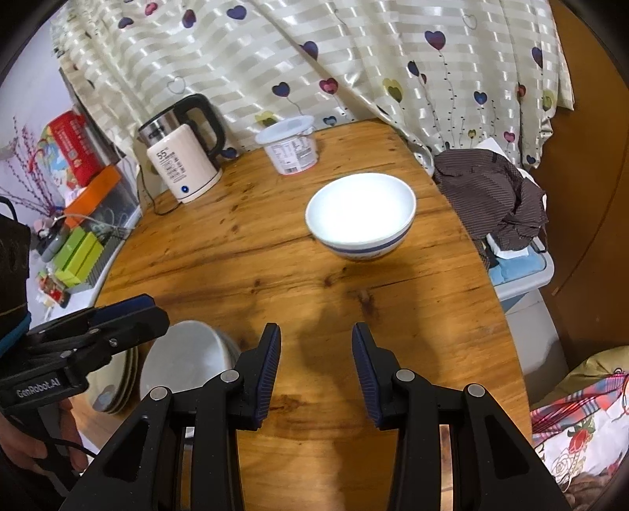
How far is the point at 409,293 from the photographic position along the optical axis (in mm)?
225

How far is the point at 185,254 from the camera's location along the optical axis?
1.285ft

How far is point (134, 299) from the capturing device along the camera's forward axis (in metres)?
0.150

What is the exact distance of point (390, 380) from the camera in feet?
0.251

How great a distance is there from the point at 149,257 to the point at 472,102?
0.989 m

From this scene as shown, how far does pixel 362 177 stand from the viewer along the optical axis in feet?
0.865

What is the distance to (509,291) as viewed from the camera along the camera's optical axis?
1.602 feet

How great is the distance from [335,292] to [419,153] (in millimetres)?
538

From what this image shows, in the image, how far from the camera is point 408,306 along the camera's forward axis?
0.217 metres

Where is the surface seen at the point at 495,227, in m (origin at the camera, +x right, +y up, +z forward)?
(0.460, 0.101, 0.482)

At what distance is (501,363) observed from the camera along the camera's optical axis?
15.2 centimetres

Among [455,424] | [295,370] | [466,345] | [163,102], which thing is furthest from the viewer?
[163,102]

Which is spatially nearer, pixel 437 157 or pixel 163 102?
pixel 163 102

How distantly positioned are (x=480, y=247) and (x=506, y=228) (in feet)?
0.306

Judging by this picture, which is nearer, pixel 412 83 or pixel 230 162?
pixel 412 83

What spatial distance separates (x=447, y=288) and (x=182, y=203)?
0.610 meters

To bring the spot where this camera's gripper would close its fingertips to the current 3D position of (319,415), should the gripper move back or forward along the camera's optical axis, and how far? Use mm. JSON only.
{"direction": "forward", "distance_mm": 50}

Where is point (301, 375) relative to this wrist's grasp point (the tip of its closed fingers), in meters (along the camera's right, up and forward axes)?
(-0.013, -0.064, 0.078)

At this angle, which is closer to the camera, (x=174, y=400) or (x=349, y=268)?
(x=174, y=400)

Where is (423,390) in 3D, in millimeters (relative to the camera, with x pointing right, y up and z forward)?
(36, -41, 67)

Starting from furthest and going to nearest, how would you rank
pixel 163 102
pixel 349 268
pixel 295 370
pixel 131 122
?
1. pixel 131 122
2. pixel 163 102
3. pixel 349 268
4. pixel 295 370

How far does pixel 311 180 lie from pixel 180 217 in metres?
0.322

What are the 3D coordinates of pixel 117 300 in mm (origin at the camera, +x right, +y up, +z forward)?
(-422, -73, 388)

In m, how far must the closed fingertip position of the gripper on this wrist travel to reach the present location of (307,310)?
0.121

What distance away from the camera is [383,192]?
10.02 inches

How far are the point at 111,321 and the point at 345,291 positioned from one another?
0.211 metres

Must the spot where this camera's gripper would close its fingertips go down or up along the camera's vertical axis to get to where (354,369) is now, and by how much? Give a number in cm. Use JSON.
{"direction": "down", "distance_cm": 5.3}
